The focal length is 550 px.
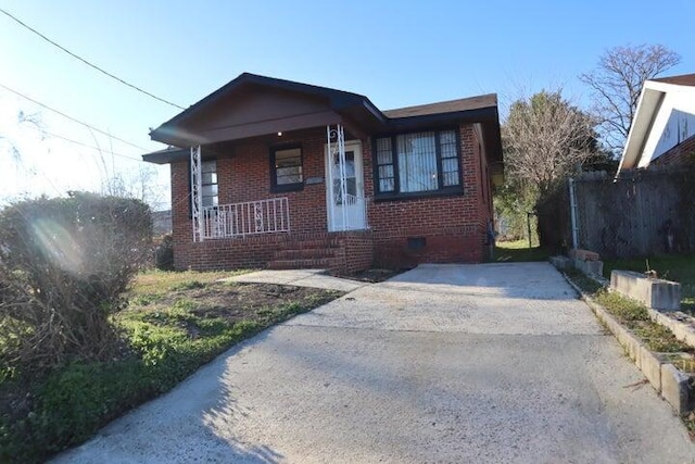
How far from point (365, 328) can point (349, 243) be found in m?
5.33

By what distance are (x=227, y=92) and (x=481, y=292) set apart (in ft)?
24.9

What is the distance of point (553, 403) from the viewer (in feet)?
12.2

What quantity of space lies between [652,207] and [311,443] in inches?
426

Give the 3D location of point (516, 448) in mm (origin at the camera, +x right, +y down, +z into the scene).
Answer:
(984, 1260, 3191)

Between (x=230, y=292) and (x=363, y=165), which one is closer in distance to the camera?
(x=230, y=292)

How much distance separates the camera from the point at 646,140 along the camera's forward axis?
19.7 meters

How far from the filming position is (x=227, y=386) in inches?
171

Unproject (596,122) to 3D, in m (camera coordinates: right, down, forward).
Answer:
(14.64, -6.44, 32.16)

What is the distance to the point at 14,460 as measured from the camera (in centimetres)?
325

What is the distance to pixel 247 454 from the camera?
331 centimetres

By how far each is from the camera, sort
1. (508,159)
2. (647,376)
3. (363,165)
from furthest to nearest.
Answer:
(508,159), (363,165), (647,376)

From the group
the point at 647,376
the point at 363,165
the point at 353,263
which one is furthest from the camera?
the point at 363,165

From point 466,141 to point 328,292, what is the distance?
6428 millimetres

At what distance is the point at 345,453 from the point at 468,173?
10.2m

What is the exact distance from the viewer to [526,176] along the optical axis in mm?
26734

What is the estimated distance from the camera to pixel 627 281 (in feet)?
20.3

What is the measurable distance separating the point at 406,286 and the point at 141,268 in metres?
4.97

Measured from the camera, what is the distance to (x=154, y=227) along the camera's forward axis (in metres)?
4.86

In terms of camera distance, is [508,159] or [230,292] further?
[508,159]

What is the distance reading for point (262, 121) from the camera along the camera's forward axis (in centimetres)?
1220

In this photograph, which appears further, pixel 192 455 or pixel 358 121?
pixel 358 121

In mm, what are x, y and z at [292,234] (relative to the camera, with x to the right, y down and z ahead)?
(-1235, 49, 12328)
